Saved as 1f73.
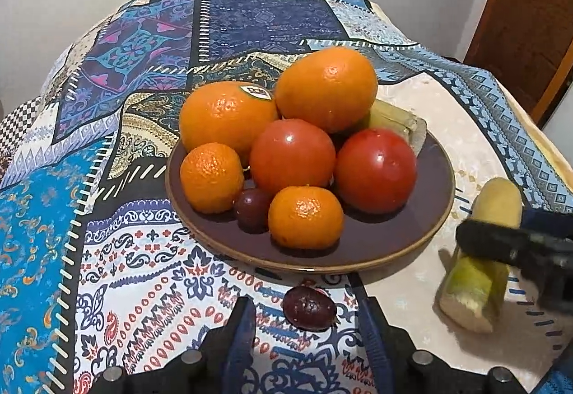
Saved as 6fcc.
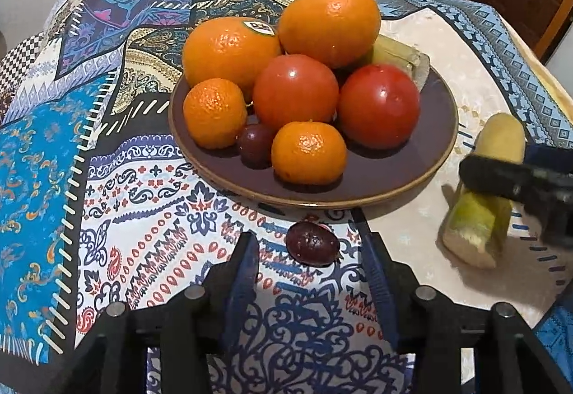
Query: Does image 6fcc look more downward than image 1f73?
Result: yes
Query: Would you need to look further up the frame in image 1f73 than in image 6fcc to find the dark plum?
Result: no
